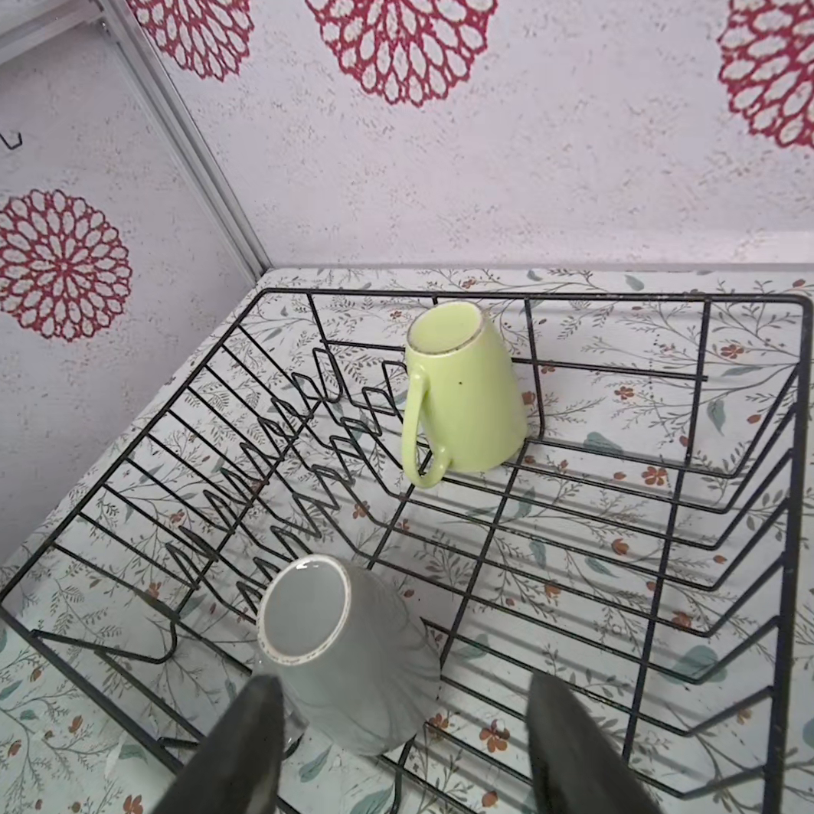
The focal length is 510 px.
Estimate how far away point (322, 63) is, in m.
0.578
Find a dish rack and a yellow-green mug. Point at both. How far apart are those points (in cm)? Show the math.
Dish rack: pixel (603, 563), depth ≈ 35.2 cm
Yellow-green mug: pixel (465, 403), depth ≈ 35.8 cm
Offset across the image ≈ 13.9 cm
Depth offset = 35.8 - 35.2 = 0.6 cm
Total distance = √(offset across the image² + depth offset²) = √(13.9² + 0.6²) = 13.9 cm
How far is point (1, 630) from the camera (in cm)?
51.0
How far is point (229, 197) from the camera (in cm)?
80.1
